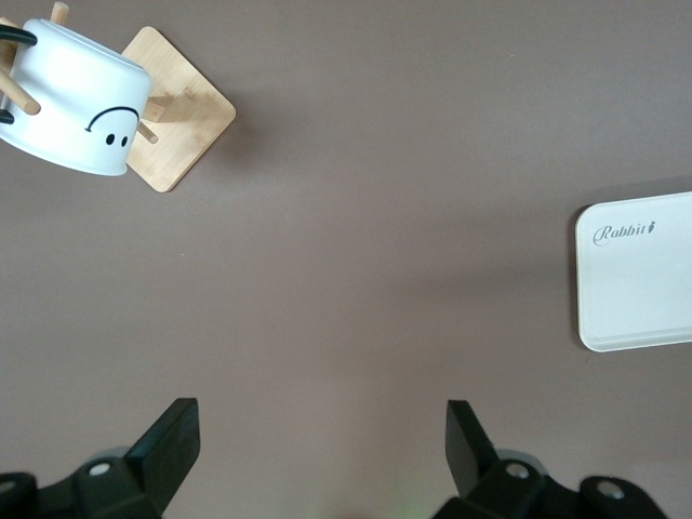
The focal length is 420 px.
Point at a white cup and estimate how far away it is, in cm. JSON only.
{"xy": [90, 91], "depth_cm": 30.2}
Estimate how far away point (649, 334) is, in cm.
61.7
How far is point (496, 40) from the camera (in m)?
0.55
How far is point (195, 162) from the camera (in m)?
0.58
